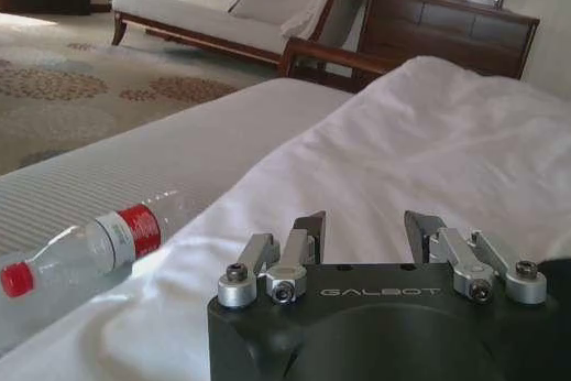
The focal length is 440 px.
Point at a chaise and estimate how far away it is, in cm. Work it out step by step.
Pixel: (257, 26)
Edges: (114, 38), (354, 15)
Size in the image = sqrt((354 - 114)^2 + (38 - 15)^2) = 241 px
Physical size: about 184.4 cm
Distance = focal length * physical size / size in the image = 440 * 184.4 / 241 = 336.7 cm
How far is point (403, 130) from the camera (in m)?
0.65
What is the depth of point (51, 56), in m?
2.70
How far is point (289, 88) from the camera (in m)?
1.51
